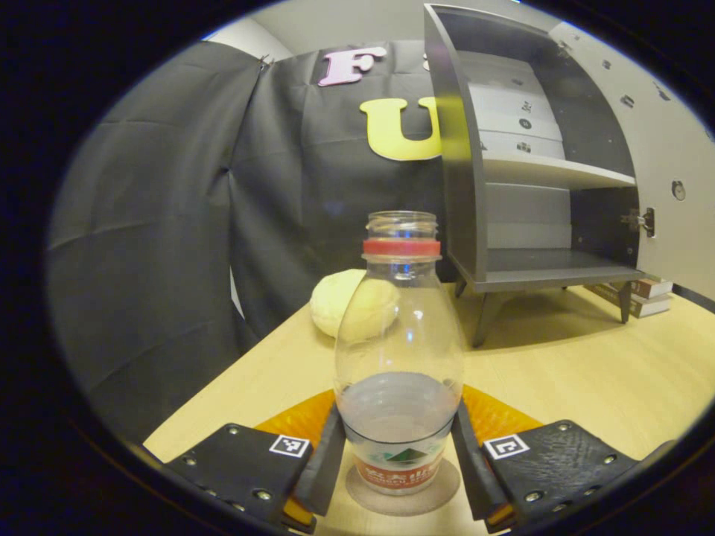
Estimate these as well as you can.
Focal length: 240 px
[request] In this photo, does the bottle near (400, 357) lie less than 4.3 centimeters from the point the shot was taken from? (Y/N)
[reply] N
[request] does the cabinet near (519, 164) sit further than 10 centimeters away from the lens
(Y/N)
[reply] Y
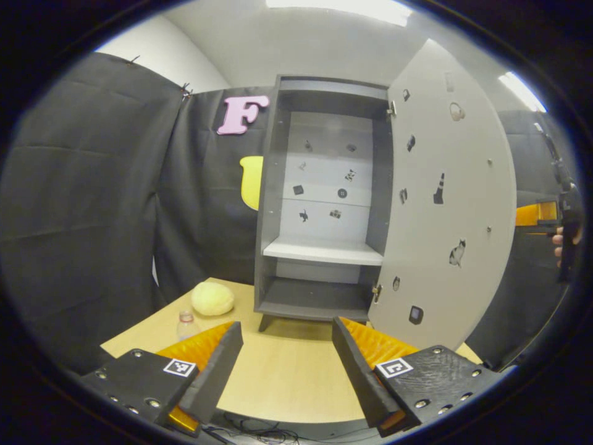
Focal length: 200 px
[request] In this photo, does the grey cabinet near (320, 204) lie less than 50 centimeters from the point the shot was taken from? (Y/N)
[reply] N
[request] does the surface at (394, 328) sit further than 17 centimeters away from the lens
(Y/N)
[reply] Y
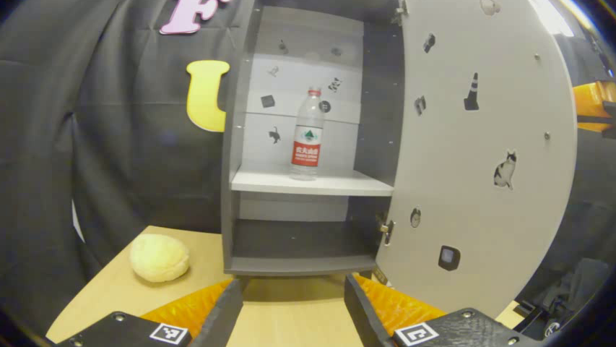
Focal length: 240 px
[request] In this photo, does the surface at (375, 229) lie less than 100 centimeters from the point the shot was taken from? (Y/N)
[reply] Y
[request] does the yellow foam ball near (159, 257) sit further than 100 centimeters away from the lens
(Y/N)
[reply] N
